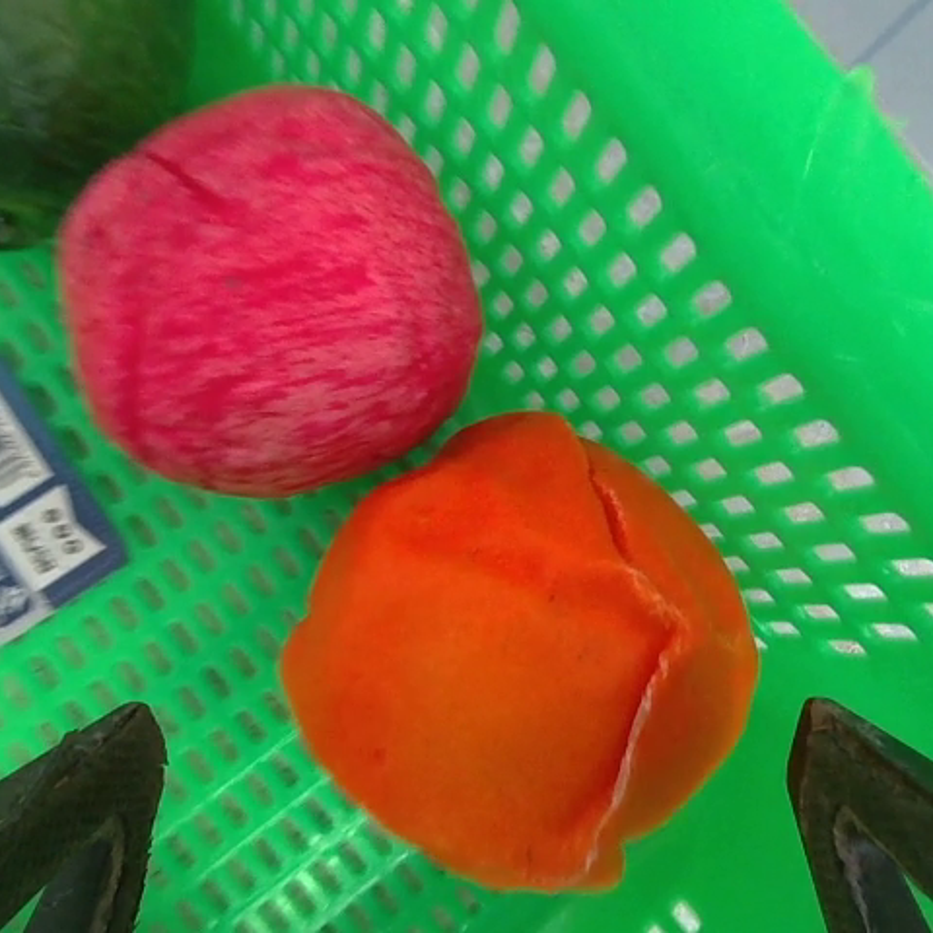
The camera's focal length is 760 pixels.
### Which edge should a side-to-side scan start from, right or left, if the orange fruit at <523, 644> is meant to come after the pink-red apple?
Options: right | left
left

### After rotating the image 360 degrees, is the pink-red apple on the left or right of the orange fruit at <523, 644>?
Options: right | left
left

### Does dragging the green basket at <805, 292> leftward take it away from the middle of the image?
Options: yes | no
no

